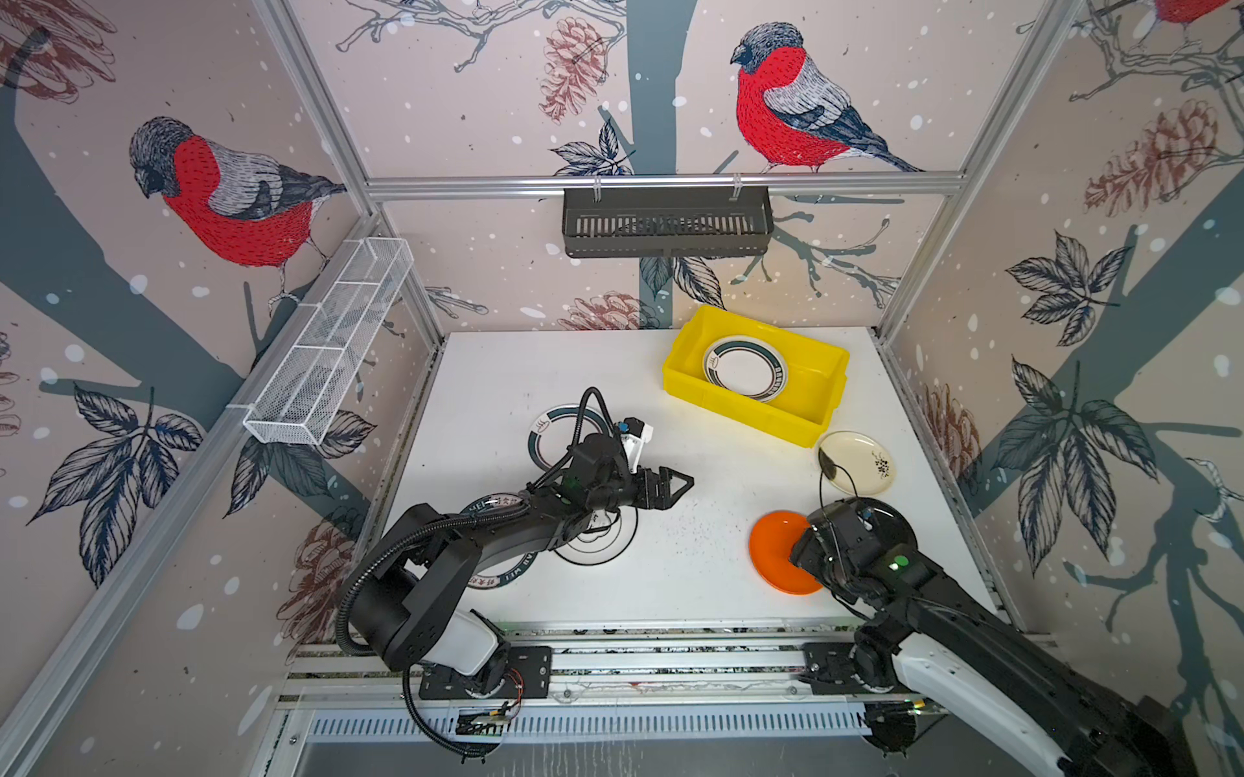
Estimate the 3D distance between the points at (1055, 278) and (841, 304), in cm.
50.4
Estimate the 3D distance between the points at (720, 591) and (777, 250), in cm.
74.6
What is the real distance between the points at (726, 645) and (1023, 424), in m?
0.64
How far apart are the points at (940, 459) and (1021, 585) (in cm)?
28.1
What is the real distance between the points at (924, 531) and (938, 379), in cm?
36.0
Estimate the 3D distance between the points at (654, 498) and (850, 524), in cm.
28.8
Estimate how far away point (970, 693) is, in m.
0.55
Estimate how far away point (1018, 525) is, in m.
0.84
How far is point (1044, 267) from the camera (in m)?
0.77
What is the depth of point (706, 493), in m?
0.95
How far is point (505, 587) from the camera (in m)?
0.82
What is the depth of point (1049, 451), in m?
0.77
